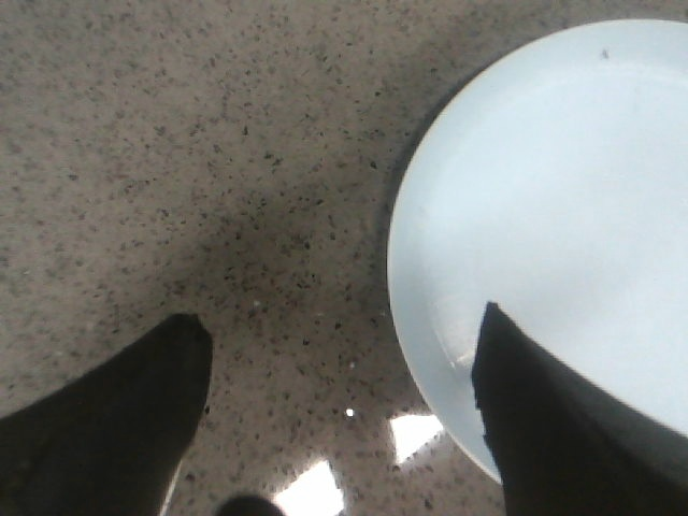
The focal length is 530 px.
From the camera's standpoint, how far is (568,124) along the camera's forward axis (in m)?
0.206

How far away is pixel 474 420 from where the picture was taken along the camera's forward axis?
187 mm

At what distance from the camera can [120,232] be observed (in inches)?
8.24

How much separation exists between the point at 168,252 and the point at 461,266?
0.114 m

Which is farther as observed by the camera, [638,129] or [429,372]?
[638,129]

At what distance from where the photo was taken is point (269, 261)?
0.207 metres

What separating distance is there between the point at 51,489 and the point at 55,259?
164 millimetres

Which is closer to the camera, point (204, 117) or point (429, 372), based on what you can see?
point (429, 372)

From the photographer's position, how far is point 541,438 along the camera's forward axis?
88 mm

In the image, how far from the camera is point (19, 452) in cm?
6.5

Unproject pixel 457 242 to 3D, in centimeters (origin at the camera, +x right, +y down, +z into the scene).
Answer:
(4.3, 0.3, 20.0)

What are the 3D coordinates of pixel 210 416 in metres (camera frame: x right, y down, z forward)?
(-0.051, 0.069, 0.200)

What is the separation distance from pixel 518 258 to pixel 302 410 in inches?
3.94

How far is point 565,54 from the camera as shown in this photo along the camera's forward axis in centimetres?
19.8

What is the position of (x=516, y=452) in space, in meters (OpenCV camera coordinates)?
(0.031, 0.040, 0.097)

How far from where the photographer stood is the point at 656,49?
0.200 meters

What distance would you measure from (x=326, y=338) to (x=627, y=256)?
0.118 meters

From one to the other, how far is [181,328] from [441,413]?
4.24 inches

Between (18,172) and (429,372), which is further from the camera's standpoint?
(18,172)

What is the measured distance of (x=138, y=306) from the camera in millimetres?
206

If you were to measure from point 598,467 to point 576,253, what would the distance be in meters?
0.141
